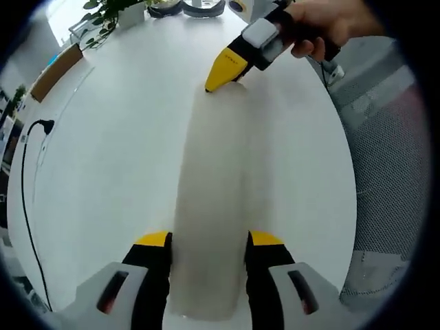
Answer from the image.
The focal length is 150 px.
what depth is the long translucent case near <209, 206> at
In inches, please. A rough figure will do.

4 inches.

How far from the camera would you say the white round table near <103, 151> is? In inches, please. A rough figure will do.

6 inches.

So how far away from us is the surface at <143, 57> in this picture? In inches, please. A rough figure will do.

8 inches.

